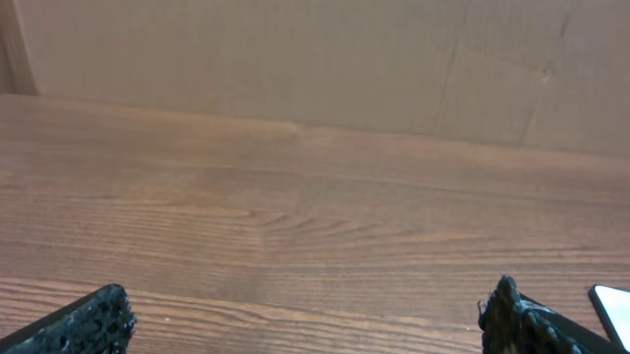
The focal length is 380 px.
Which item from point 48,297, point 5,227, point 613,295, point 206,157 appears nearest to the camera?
point 48,297

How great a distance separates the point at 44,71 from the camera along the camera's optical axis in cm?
62.8

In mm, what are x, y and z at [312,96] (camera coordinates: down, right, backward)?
(-131, -5, -614)

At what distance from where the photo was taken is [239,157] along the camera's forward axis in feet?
1.665

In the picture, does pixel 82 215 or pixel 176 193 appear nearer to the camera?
pixel 82 215

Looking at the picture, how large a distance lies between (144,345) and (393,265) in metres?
0.215

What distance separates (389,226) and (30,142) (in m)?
0.485

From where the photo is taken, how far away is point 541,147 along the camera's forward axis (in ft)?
2.039

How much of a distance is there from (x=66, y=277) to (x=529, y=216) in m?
0.477

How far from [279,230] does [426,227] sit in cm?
15.8

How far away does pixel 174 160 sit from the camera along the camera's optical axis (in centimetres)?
48.8

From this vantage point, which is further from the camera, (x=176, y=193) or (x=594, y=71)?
(x=594, y=71)

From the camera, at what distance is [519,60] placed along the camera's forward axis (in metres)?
0.561

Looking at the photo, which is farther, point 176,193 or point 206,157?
point 206,157

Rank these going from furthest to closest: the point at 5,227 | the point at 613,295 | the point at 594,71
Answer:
the point at 594,71, the point at 5,227, the point at 613,295

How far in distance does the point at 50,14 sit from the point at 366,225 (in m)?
0.589

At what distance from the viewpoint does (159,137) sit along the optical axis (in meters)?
0.542

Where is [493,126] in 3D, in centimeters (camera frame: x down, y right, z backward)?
(-8.3, 29.5, -61.6)

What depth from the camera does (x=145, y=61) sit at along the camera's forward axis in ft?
1.989

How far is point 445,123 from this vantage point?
2.029 ft

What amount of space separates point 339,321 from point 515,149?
1.511 feet

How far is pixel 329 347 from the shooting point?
0.899ft

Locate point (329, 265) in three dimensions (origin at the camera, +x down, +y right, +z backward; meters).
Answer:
(0.081, 0.013, -0.346)
